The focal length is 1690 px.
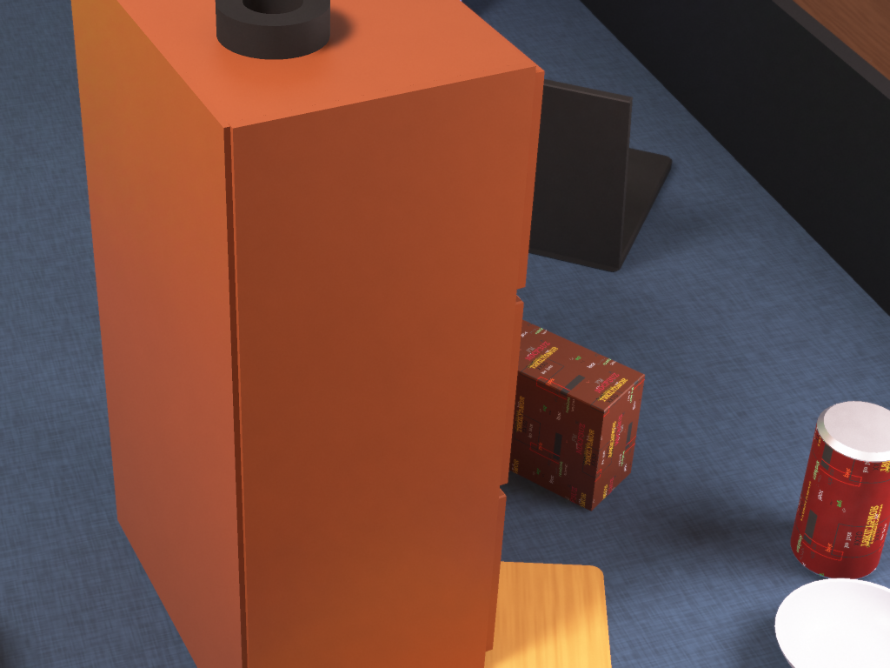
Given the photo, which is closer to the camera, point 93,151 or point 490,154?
point 490,154

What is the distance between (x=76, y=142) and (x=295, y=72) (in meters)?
0.895

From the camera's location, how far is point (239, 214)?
2.760 feet

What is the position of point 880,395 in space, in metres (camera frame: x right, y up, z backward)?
(0.368, -0.052, -1.424)

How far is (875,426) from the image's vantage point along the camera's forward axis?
46.90 inches

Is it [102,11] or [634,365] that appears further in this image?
[634,365]

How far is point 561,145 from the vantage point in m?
1.466

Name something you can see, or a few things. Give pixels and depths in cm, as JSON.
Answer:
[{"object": "can", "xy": [845, 492], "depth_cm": 118.7}]

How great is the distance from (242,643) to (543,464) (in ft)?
1.148

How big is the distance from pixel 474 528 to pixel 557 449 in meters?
0.230

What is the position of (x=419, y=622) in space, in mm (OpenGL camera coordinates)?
(-16, -185, -1084)

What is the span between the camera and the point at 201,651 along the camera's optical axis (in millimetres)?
1116

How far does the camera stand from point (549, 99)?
143.3 centimetres

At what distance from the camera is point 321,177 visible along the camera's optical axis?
853 millimetres

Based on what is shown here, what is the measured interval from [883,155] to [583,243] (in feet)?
0.905

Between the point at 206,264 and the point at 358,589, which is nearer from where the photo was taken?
the point at 206,264

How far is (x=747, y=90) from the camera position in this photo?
169.3 centimetres

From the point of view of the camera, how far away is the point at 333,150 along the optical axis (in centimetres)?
84.8
